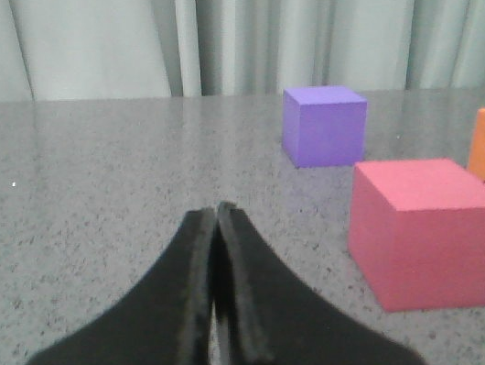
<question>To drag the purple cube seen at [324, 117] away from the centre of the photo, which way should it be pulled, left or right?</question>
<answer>right</answer>
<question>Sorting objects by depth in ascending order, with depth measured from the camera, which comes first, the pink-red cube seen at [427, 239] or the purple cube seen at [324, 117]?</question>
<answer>the pink-red cube</answer>
